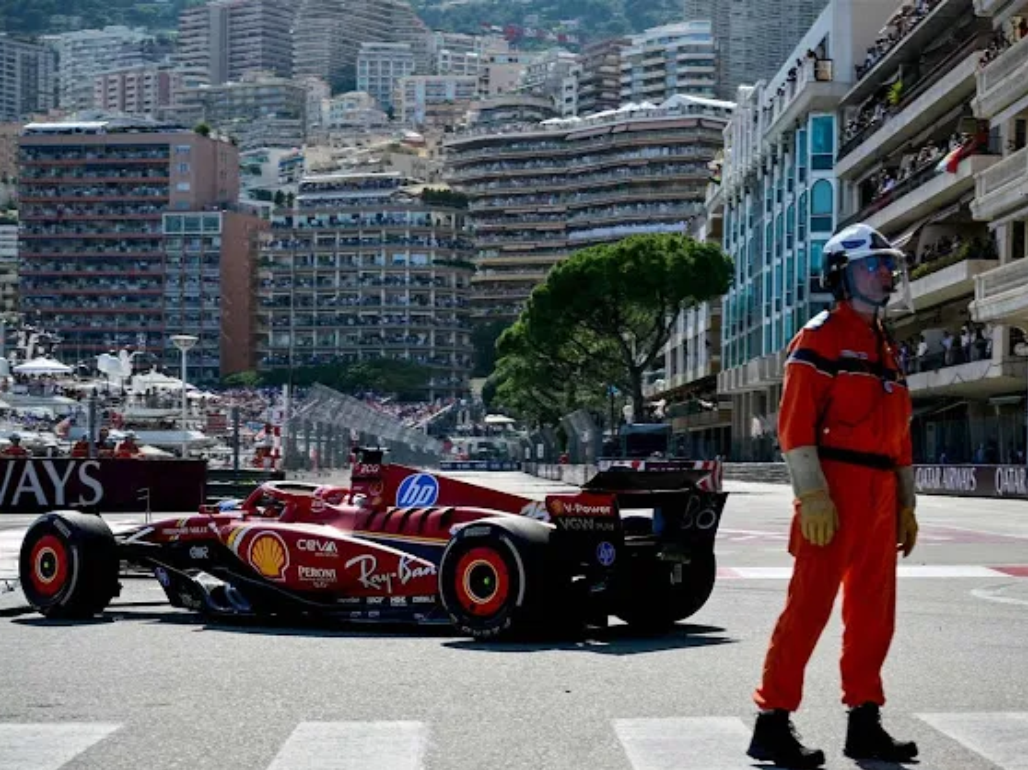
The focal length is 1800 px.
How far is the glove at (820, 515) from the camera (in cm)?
650.0
